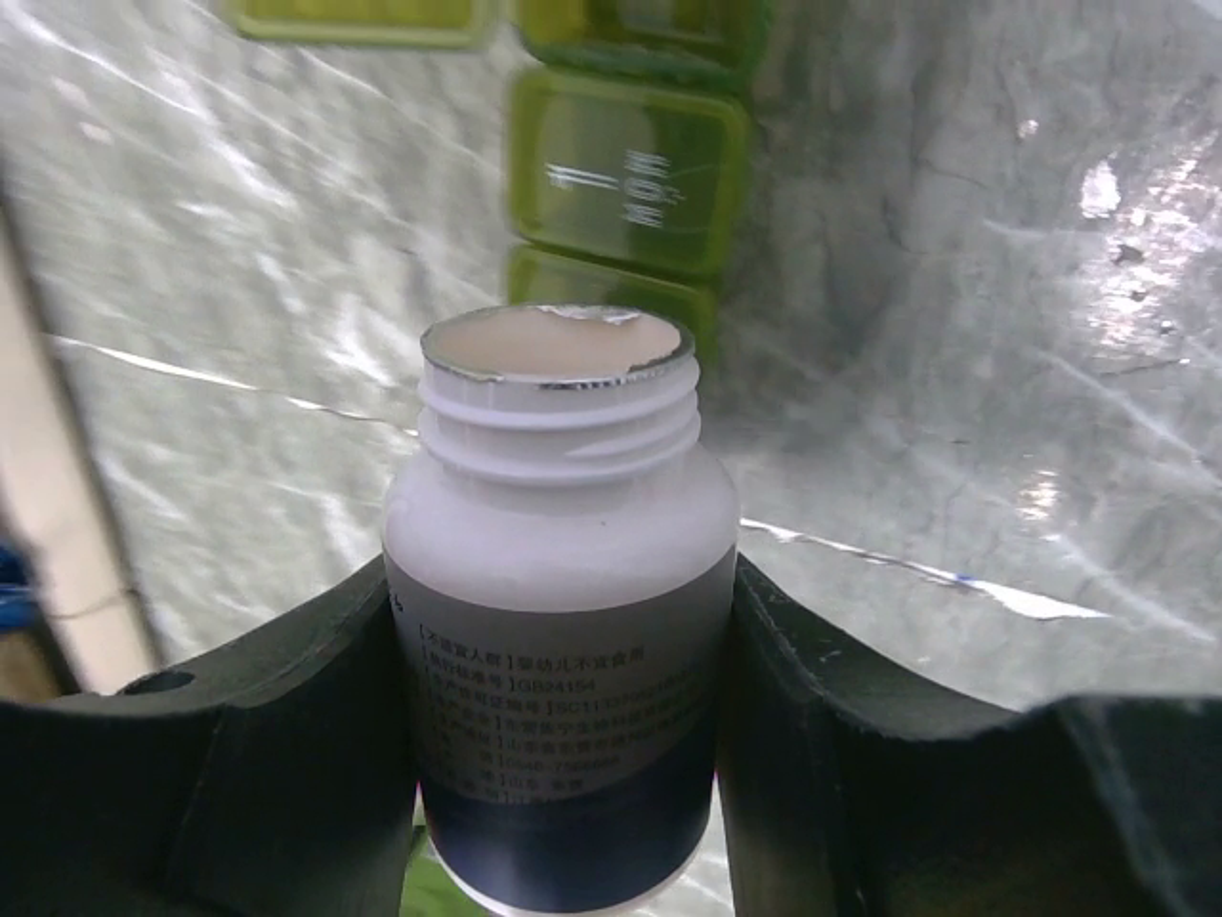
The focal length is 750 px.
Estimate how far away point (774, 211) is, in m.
0.139
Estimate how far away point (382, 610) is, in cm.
10.4
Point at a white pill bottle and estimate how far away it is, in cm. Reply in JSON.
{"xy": [562, 526], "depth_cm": 8.6}
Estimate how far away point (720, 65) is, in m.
0.114
